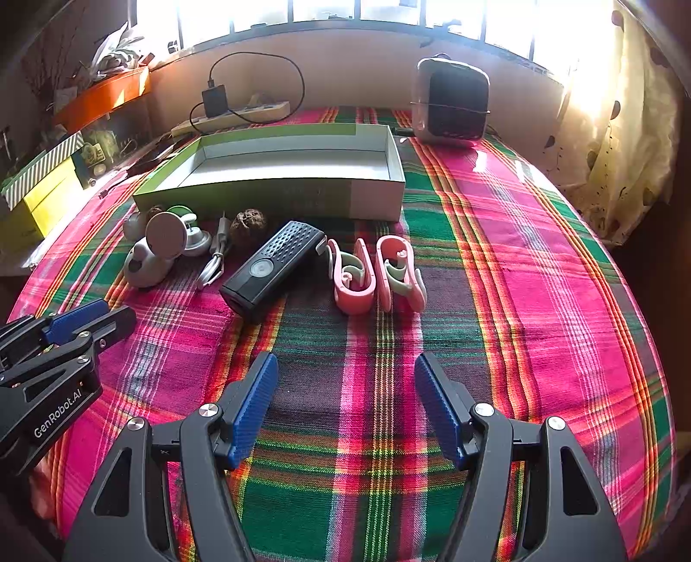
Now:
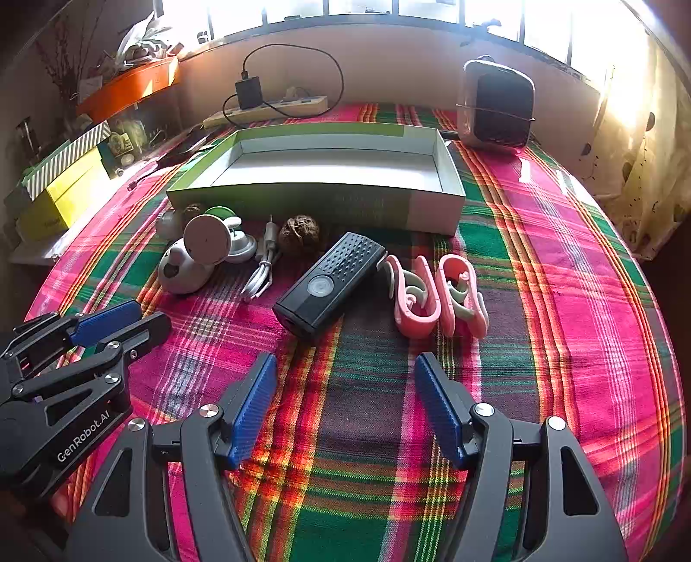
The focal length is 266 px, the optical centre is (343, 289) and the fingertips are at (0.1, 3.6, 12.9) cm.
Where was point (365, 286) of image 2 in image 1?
[307, 268]
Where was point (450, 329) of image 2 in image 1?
[386, 303]
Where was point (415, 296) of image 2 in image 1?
[351, 274]
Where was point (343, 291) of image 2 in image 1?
[281, 271]
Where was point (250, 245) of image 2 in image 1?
[205, 239]
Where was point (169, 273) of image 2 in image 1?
[133, 268]
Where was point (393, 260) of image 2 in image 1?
[332, 244]
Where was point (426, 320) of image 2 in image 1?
[359, 294]
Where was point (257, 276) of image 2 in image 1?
[210, 266]
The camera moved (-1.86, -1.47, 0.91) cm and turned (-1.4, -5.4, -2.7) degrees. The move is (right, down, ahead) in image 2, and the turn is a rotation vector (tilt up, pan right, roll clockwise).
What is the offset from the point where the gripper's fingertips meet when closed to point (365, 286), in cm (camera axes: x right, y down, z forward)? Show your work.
Same point in image 1: (307, 268)
Lens distortion: small
Without the rotation = (307, 268) rotated by (1.4, 5.4, 2.7) degrees = (333, 261)
Shift in x = 333 − 365 = -32 px
Pixels from centre = 333 − 343 = -10 px
Depth = (focal length × move right − pixels from centre × move ahead) / shift = (266 × (-1.86) − (-10) × 0.91) / (-32) = (-494.76 − (-9.1)) / (-32) = -485.66 / (-32) = 15.2 cm
Right of the camera = (x − centre x) × depth / focal length = (365 − 343) × 15.2 / 266 = 1.3 cm
Down from the camera = (y − centre y) × depth / focal length = (286 − 289) × 15.2 / 266 = -0.2 cm
Offset = (right, down, depth) − fingertips = (1.3, -0.2, 15.2) − (0.1, 3.6, 12.9) = (1.2, -3.8, 2.3) cm
Is that point where the fingertips would close? no
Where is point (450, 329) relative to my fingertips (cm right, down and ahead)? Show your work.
Same point in image 1: (386, 303)
Lens distortion: too large to triangulate
Depth ≈ 12.2 cm
Right of the camera ≈ 5.2 cm
Down from the camera ≈ 1.9 cm
Offset = (right, down, depth) − fingertips = (5.2, 1.9, 12.2) − (0.1, 3.6, 12.9) = (5.1, -1.7, -0.7) cm
Is that point where the fingertips would close? no
